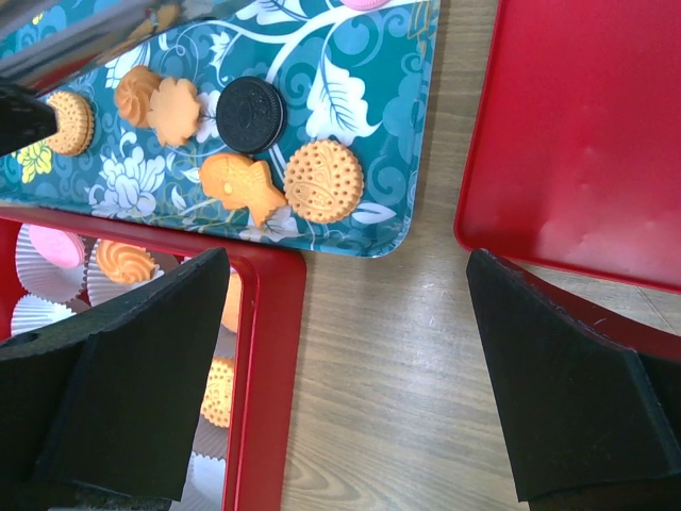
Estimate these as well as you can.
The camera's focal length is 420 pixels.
[request] If the robot's rightward approach in the camera view was meant to end in line with the black cookie @ [251, 111], which error did it make, stopped short or overshot?
a) stopped short
b) overshot
[reply] b
[request] Which side of the pink cookie @ [60, 247] do I nudge, left or right, so it ends up farther from the middle of the image?
a) right
b) left
[reply] a
[request] If this image were projected onto a thin screen and watched from in front of the screen, would the pink cookie @ [60, 247] appear to the right or left of the round orange cookie @ [325, 178]?
a) left
b) right
[reply] a
